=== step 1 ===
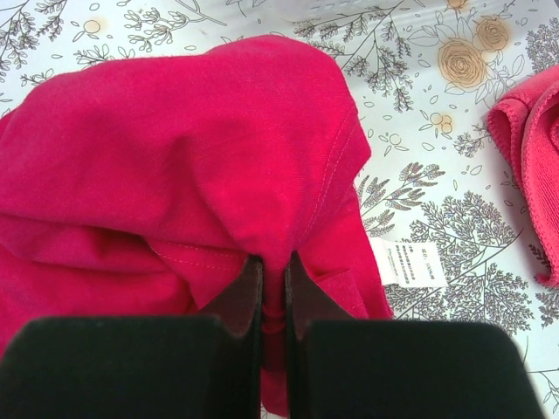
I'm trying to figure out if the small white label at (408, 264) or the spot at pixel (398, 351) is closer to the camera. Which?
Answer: spot at pixel (398, 351)
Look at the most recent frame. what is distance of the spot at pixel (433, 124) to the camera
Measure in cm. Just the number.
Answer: 23.5
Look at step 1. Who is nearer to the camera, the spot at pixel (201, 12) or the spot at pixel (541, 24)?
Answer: spot at pixel (201, 12)
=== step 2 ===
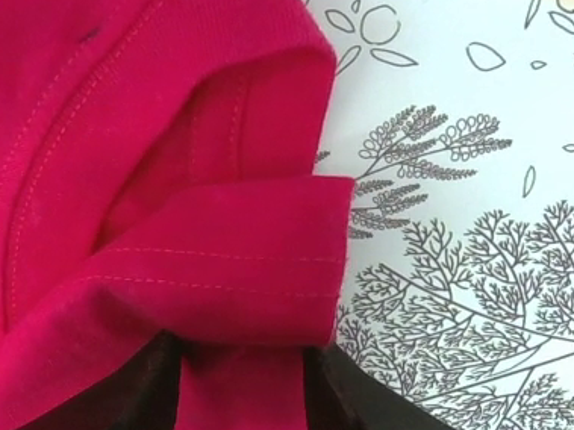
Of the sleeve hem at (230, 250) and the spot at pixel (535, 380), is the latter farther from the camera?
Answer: yes
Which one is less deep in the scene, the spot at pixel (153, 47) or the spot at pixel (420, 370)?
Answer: spot at pixel (153, 47)
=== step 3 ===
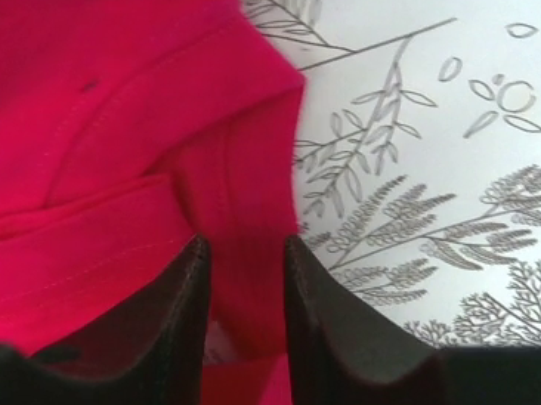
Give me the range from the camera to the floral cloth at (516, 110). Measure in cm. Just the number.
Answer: 14.2
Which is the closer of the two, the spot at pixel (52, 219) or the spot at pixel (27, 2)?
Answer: spot at pixel (27, 2)
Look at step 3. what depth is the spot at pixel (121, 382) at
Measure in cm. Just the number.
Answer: 5.4
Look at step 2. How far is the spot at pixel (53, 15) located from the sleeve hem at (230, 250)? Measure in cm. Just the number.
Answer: 5.9
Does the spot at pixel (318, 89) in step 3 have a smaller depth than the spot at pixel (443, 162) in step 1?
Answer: yes
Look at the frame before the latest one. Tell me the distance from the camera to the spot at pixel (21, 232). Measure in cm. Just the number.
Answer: 13.0
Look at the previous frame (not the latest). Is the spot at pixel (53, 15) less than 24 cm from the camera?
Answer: yes
